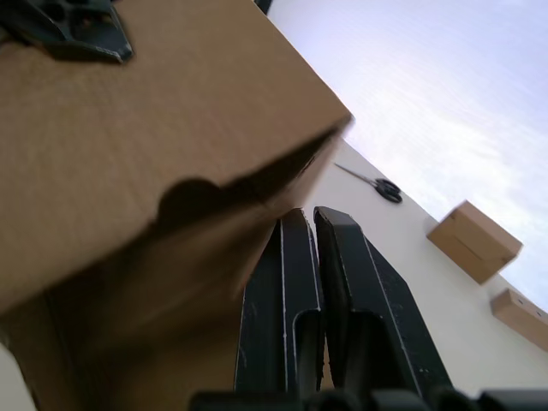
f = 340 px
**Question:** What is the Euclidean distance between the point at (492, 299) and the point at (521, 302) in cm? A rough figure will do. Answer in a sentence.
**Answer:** Measured in 3D, the distance from the point at (492, 299) to the point at (521, 302) is 3 centimeters.

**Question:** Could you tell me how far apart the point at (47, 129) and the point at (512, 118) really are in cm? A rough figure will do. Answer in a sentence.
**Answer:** Measured point to point, the point at (47, 129) and the point at (512, 118) are 62 centimeters apart.

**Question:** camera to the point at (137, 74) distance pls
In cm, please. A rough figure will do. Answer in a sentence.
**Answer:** From the viewpoint of this photo, the point at (137, 74) is 8 centimeters away.

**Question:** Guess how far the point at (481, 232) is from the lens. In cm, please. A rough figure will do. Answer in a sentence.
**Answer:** The picture puts the point at (481, 232) at a depth of 48 centimeters.

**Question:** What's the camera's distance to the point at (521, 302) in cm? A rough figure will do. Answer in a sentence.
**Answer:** Measured from the camera, the point at (521, 302) is 43 centimeters away.

